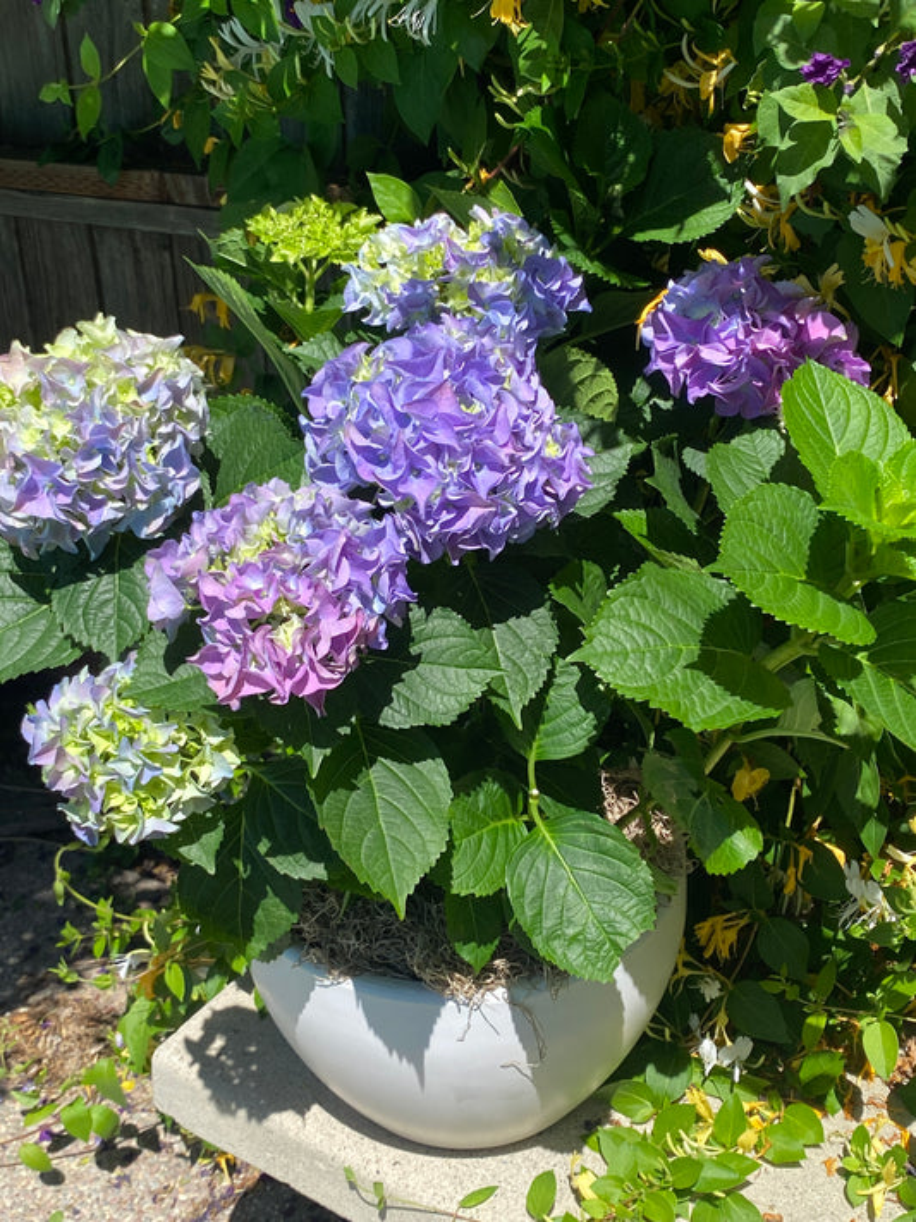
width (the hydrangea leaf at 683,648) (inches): 3.4
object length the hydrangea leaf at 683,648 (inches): 5.1
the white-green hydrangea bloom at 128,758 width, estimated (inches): 5.7
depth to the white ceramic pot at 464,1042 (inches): 51.5
